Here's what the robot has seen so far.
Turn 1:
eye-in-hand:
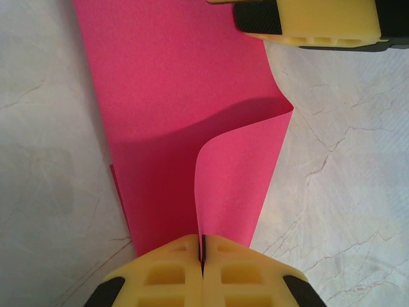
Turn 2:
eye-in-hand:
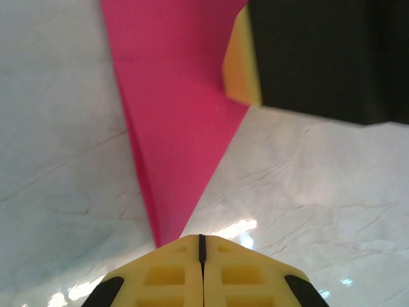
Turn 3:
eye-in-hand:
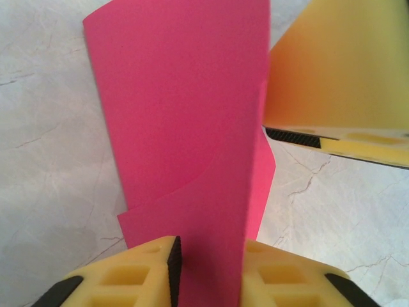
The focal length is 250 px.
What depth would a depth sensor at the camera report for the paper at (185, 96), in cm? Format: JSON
{"answer_cm": 11.6}
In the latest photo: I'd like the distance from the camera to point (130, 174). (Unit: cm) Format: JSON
{"answer_cm": 11.2}
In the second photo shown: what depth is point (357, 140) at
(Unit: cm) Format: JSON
{"answer_cm": 16.5}
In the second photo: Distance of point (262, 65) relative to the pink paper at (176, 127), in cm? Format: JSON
{"answer_cm": 5.2}
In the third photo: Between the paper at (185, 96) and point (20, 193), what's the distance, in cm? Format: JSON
{"answer_cm": 7.7}
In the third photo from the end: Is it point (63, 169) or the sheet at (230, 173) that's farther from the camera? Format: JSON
{"answer": "sheet at (230, 173)"}
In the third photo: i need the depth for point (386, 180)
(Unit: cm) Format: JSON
{"answer_cm": 21.9}
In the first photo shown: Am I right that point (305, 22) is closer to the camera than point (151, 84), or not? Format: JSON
{"answer": false}
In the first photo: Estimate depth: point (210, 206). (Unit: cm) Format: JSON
{"answer_cm": 9.6}
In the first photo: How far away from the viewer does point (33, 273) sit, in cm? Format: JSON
{"answer_cm": 6.7}
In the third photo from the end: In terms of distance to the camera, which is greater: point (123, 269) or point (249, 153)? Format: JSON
{"answer": "point (249, 153)"}
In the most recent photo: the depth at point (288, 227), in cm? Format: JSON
{"answer_cm": 14.8}
